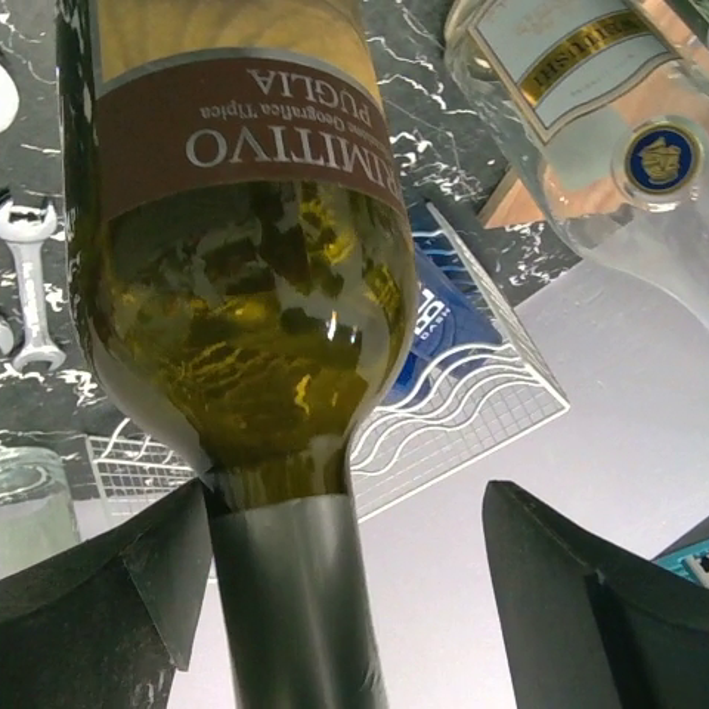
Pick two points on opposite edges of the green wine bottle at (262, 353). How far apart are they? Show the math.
True size ~ 5.7 cm
Edge pixels: (88, 358), (407, 349)
Size in the image = sqrt((407 - 88)**2 + (358 - 349)**2) = 319 px
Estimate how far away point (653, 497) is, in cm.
65.2
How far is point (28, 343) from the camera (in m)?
0.425
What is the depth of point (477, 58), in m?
0.317
